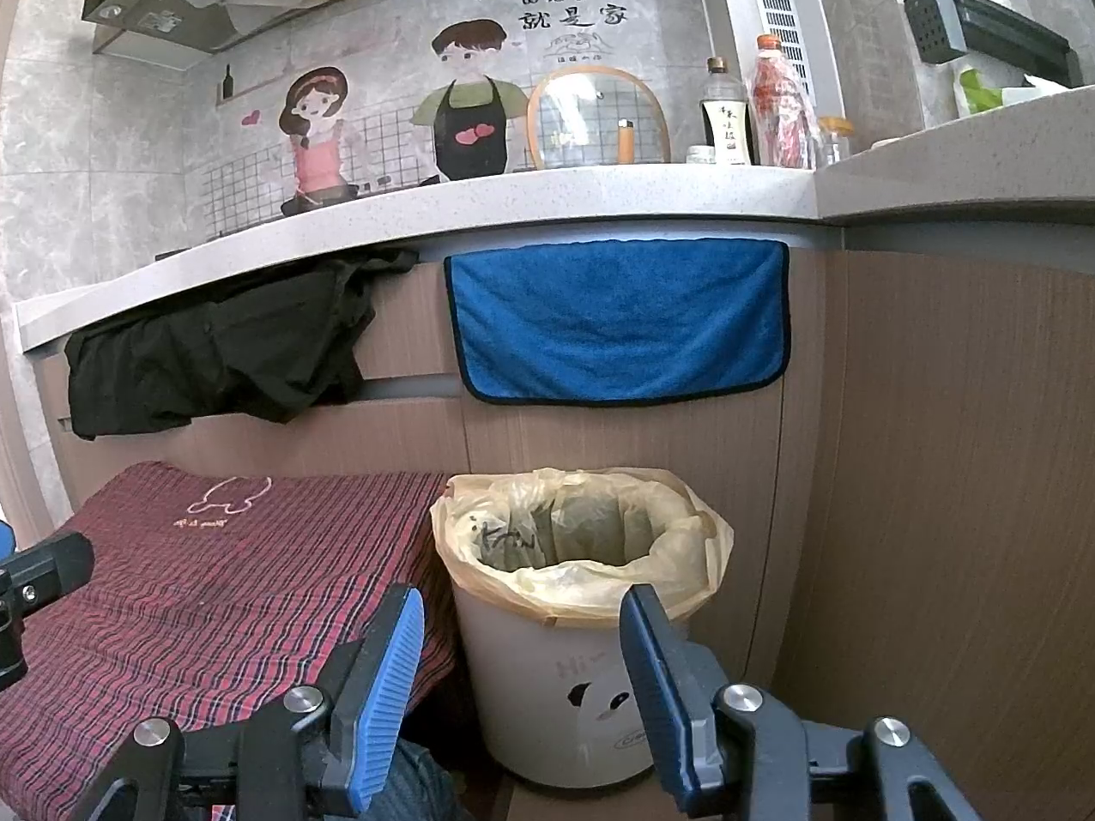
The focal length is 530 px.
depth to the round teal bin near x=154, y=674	round teal bin not found
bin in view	yep
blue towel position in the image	x=618, y=326
